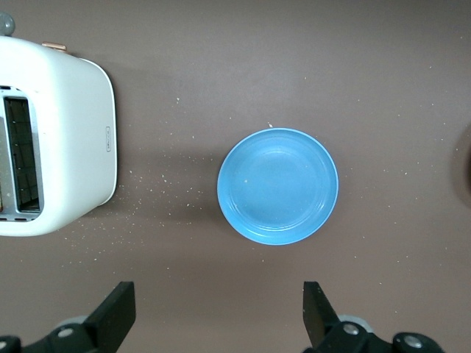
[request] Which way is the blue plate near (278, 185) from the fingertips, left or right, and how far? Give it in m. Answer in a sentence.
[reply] Relative to the jaws, the side-to-side position of the blue plate near (278, 185) is 0.078 m right.
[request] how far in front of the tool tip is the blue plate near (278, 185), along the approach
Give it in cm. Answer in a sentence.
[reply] Projected onto the approach axis, the distance from the fingertips to the blue plate near (278, 185) comes to 32.4 cm.
